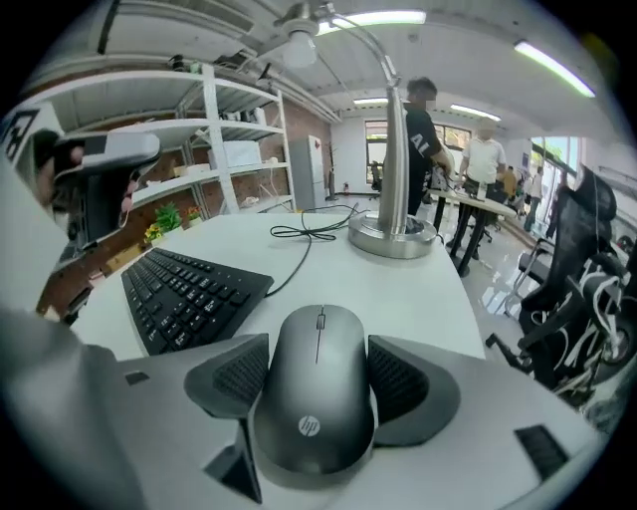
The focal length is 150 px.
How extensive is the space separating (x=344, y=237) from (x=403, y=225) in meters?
0.110

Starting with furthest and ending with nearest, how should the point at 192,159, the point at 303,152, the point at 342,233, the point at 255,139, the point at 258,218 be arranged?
1. the point at 303,152
2. the point at 255,139
3. the point at 192,159
4. the point at 258,218
5. the point at 342,233

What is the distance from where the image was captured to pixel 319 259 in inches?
9.12

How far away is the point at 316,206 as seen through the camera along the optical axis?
2.978 metres

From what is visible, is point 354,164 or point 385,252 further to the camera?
point 354,164

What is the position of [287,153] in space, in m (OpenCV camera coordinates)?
(-0.373, -1.389, 1.733)

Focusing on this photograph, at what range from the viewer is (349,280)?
0.612 feet

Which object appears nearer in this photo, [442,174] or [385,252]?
[385,252]

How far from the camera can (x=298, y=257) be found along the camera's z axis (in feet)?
0.798

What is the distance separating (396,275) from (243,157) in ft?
5.644

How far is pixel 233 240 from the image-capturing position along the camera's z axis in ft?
1.109

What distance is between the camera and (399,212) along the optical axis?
22.9 centimetres

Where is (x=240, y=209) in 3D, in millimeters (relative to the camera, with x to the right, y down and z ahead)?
(-826, -548, 1518)

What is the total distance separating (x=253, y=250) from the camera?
282 mm

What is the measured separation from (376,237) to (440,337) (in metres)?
0.154

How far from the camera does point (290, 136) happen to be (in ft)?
8.824

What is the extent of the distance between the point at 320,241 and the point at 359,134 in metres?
5.946

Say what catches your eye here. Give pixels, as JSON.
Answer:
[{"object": "black keyboard", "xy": [183, 294]}, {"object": "dark grey computer mouse", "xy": [317, 398]}]
